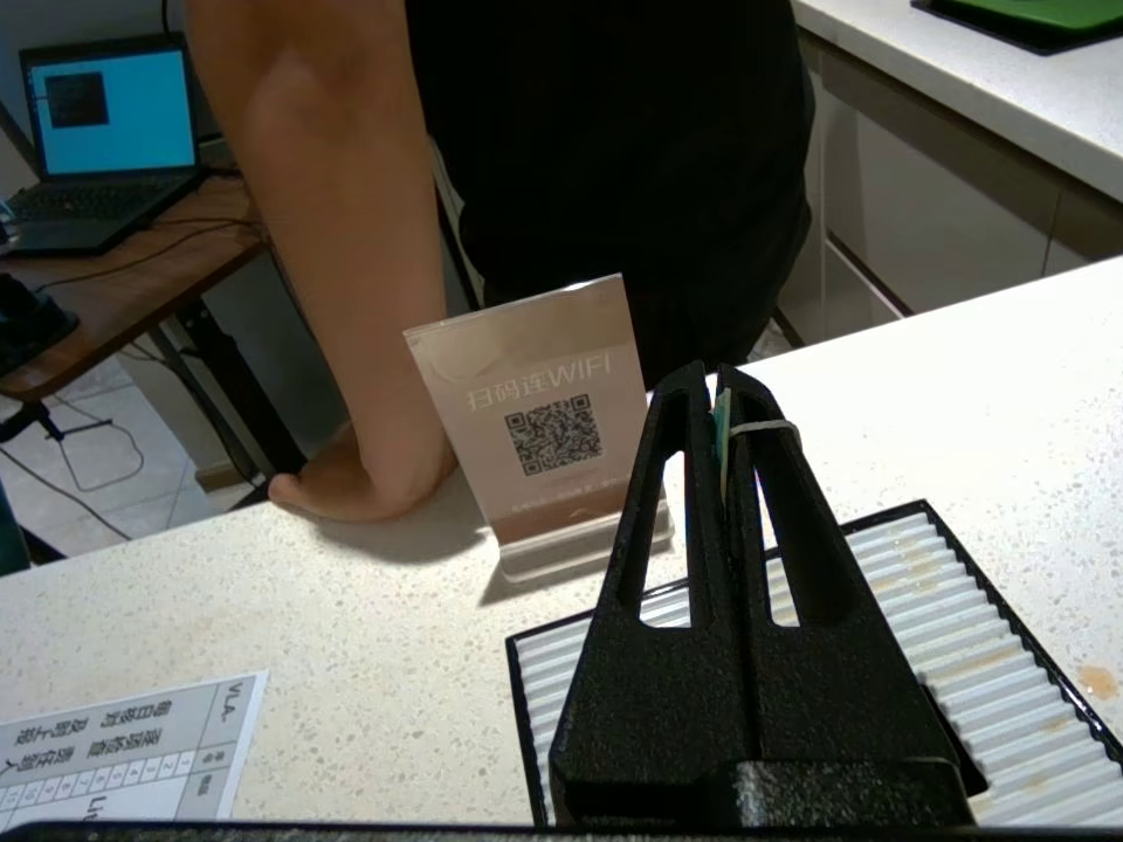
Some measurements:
(1) Please report the distance between the lens and the WiFi QR sign. Report lengths in cm. Format: JSON
Solution: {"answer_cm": 39.7}
(2) What's the grasp width for the WiFi QR sign? Report lengths in cm. Format: JSON
Solution: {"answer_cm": 4.4}
